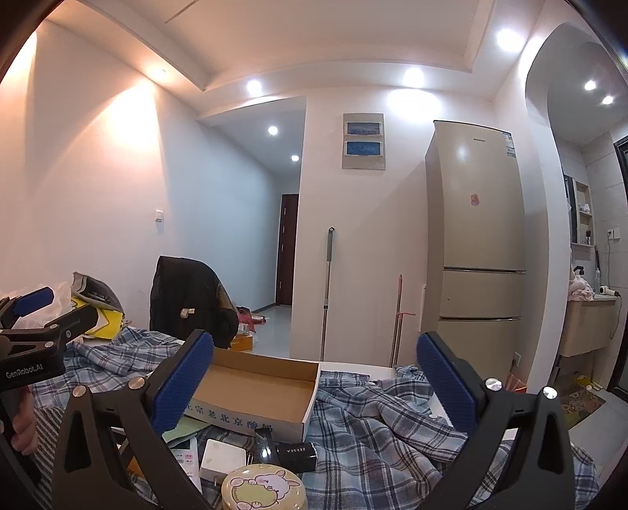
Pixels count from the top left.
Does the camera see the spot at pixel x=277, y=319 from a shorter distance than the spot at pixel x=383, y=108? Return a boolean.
False
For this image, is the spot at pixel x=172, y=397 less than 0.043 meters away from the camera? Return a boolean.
False
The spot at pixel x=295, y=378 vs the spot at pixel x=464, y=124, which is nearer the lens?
spot at pixel x=295, y=378
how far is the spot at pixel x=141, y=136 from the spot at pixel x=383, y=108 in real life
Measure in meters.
2.05
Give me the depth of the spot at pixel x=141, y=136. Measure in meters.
1.46
